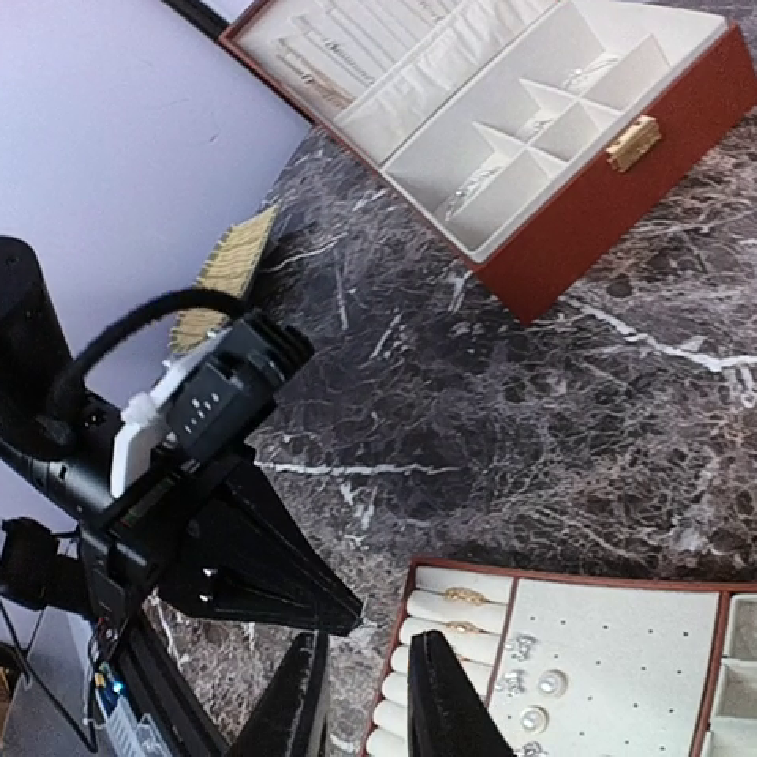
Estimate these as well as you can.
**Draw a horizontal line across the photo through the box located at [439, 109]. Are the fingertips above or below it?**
below

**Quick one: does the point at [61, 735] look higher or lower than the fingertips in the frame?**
lower

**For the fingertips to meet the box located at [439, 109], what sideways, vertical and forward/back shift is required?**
2.2 inches right, then 4.4 inches up, then 15.3 inches forward

